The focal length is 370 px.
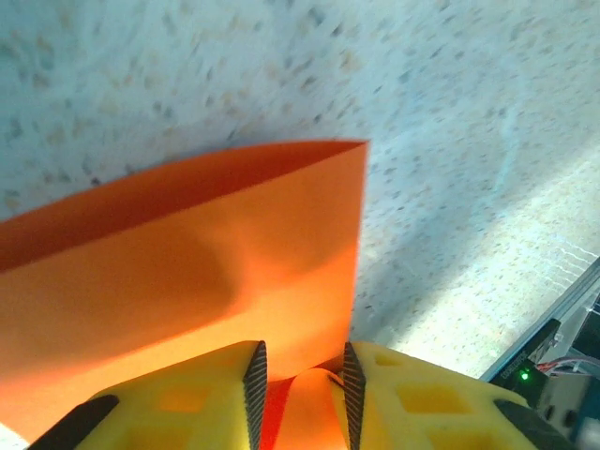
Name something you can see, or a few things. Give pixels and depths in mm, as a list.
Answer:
- paper (235,254): 98 mm

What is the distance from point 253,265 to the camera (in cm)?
10.4

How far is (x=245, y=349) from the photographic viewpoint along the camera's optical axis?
3.22 inches

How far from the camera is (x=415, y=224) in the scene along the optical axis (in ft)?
0.519

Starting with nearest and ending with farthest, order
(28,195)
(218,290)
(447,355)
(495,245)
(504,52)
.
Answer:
(28,195), (218,290), (504,52), (495,245), (447,355)

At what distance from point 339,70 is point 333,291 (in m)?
0.074

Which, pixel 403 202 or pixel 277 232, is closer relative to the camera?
pixel 277 232

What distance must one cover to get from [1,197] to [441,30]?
125 millimetres

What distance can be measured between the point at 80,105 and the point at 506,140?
17.7 cm

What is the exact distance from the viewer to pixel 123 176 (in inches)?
3.05

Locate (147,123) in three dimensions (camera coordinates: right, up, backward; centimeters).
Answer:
(-3.2, 2.1, -7.6)

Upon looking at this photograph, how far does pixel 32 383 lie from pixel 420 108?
0.136 metres

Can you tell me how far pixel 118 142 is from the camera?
0.074 metres

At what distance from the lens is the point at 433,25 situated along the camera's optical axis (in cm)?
11.2

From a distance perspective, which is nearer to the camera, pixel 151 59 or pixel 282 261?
pixel 151 59

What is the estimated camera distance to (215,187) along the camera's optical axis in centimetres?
8.7

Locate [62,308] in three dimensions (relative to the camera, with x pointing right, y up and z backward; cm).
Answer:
(-5.2, -1.8, -7.9)

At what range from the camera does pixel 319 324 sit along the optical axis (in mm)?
139
